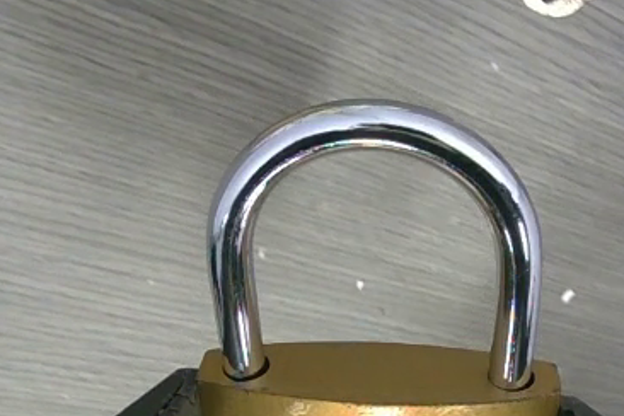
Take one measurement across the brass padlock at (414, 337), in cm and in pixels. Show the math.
Physical size ≈ 5.8 cm
Endpoints: (220, 337), (534, 337)
Apparent size = 534 - 220 = 314 px
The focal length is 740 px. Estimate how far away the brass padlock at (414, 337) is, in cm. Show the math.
Distance = focal length × physical size / apparent size = 740 × 5.8 / 314 = 13.7 cm
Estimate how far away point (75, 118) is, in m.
0.180
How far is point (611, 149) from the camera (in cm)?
23.6
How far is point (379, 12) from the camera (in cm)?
18.7
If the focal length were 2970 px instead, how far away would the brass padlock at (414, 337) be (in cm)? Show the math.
Distance = focal length × physical size / apparent size = 2970 × 5.8 / 314 = 54.9 cm
